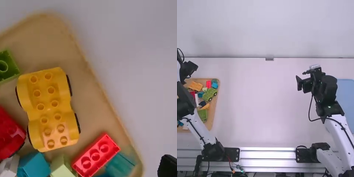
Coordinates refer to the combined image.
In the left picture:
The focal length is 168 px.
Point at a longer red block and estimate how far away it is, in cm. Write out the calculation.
Position in the image: (95, 156)
Edges: (77, 172), (113, 140)
Size in the image = sqrt((113 - 77)^2 + (172 - 140)^2) = 48 px
Physical size ≈ 6.4 cm
Distance = focal length * physical size / size in the image = 168 * 6.4 / 48 = 22.4 cm
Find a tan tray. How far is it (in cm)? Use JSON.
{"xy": [44, 38], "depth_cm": 20.2}
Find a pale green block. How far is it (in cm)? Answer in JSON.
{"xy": [64, 171], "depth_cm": 20.5}
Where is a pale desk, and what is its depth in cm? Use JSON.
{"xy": [164, 86], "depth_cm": 24.0}
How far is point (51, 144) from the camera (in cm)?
18.8
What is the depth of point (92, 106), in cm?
22.5
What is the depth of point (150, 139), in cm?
25.1
